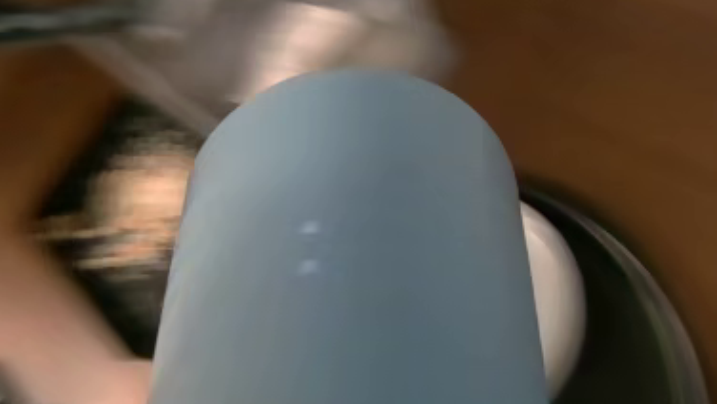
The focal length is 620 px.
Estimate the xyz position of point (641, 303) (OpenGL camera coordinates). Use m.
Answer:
(0.174, -0.063, -0.380)

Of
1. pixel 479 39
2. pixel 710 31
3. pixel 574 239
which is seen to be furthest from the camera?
pixel 479 39

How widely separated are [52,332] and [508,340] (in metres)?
0.630

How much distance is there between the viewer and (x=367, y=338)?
0.075 metres

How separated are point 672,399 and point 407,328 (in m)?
0.345

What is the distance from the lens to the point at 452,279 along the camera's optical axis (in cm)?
8.4

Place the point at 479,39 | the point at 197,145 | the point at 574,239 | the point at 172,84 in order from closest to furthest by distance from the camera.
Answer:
the point at 574,239 → the point at 479,39 → the point at 197,145 → the point at 172,84

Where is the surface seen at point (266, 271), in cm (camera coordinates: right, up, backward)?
(-1.2, -0.9, -8.2)

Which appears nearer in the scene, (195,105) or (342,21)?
(342,21)

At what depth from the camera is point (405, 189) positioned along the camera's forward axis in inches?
3.54

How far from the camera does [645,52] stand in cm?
46.9

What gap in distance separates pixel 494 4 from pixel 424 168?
0.494 metres

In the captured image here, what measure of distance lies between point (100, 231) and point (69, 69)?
0.277m

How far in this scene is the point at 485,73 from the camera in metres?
0.520

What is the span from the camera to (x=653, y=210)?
1.363 feet

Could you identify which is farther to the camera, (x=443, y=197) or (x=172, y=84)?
(x=172, y=84)

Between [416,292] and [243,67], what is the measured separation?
1.971 ft

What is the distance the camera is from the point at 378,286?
0.079m

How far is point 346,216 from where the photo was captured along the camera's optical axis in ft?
0.279

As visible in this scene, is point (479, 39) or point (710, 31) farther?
point (479, 39)

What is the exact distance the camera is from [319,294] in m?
0.078

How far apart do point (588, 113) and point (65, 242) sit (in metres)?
0.525

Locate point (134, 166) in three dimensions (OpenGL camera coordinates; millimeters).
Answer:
(-237, 37, -651)
